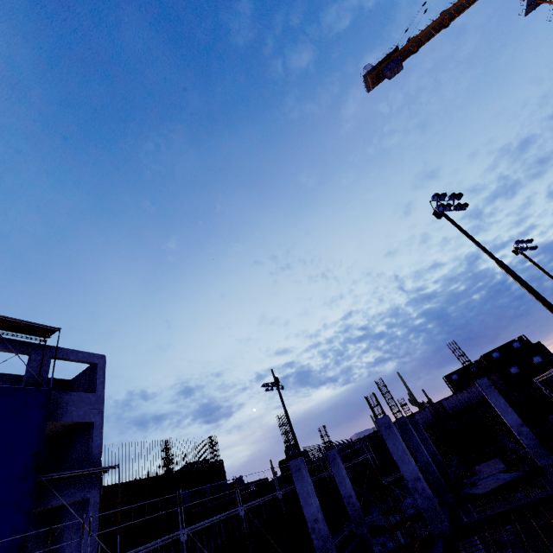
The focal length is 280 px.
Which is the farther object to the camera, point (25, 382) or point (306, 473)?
point (25, 382)

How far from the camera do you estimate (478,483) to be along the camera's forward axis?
1491 centimetres

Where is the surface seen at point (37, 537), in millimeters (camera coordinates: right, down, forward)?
(-13386, 14645, 15492)

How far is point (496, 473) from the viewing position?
50.1 feet

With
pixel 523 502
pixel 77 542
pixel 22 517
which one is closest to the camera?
pixel 523 502

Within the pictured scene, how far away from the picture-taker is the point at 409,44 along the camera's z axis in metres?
44.9

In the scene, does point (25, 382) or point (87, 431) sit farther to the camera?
point (87, 431)

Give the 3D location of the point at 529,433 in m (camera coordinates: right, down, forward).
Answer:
(12.45, 7.72, 13.62)

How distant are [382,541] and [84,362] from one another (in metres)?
29.7

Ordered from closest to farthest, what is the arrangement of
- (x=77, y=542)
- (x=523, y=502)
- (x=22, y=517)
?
(x=523, y=502)
(x=22, y=517)
(x=77, y=542)

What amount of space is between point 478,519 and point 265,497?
11.2 m

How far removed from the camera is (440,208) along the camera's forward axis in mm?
18781

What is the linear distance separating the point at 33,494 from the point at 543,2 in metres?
71.8

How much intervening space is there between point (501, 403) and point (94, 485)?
74.6 feet

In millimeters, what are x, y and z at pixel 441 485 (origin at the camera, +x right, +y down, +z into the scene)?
(8646, 10961, 14523)

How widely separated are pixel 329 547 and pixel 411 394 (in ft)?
145

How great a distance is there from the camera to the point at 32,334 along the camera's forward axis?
17.0m

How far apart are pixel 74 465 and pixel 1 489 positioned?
14.0 feet

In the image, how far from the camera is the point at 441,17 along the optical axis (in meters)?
43.6

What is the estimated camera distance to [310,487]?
13.4m

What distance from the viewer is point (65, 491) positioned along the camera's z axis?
14469 millimetres

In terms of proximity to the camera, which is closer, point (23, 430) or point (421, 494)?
point (421, 494)

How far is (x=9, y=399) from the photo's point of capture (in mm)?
13352
